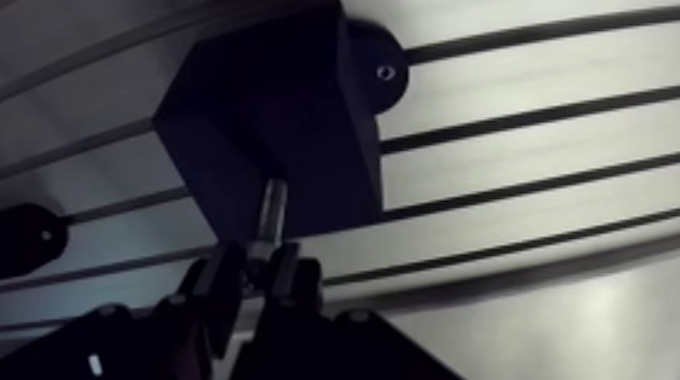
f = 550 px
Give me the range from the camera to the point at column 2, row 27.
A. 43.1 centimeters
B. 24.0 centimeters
B
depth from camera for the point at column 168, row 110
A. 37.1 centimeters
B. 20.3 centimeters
B
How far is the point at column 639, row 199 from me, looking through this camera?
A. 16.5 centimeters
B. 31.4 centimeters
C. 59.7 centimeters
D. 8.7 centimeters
B
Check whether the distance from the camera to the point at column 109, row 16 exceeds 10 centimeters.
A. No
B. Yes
B
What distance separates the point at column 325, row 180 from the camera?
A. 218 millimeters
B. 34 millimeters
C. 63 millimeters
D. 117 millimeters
A
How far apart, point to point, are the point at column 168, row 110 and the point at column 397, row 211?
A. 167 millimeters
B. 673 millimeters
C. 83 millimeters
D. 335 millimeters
A
